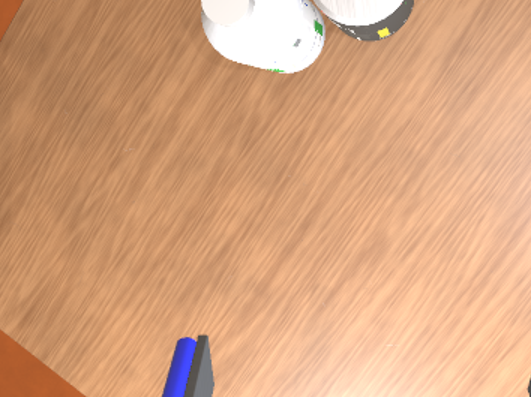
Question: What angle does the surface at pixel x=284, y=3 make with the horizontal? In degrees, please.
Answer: 58

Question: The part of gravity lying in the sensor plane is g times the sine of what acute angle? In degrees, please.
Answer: 17

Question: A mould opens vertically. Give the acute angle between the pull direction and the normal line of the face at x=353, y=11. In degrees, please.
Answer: 2

